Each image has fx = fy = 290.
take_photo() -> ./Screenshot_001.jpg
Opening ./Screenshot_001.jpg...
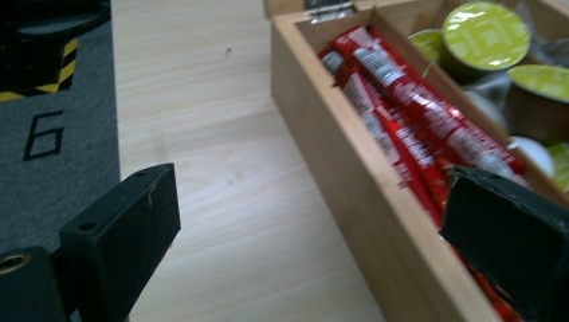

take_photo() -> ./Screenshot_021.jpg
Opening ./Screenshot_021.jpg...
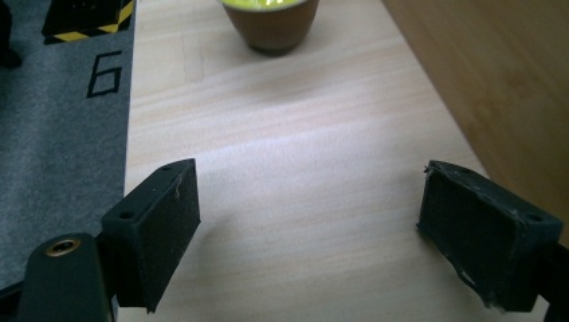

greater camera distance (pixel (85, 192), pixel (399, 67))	pixel (85, 192)
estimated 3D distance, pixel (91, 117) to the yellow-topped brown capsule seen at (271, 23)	102.6 centimeters
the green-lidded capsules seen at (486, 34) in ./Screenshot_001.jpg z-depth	19.0 centimeters
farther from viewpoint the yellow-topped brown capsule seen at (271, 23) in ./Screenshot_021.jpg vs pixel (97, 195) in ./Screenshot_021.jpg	pixel (97, 195) in ./Screenshot_021.jpg
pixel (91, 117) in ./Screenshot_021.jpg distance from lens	93.5 centimeters
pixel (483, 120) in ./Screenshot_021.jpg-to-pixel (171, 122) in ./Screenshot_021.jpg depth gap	3.1 centimeters
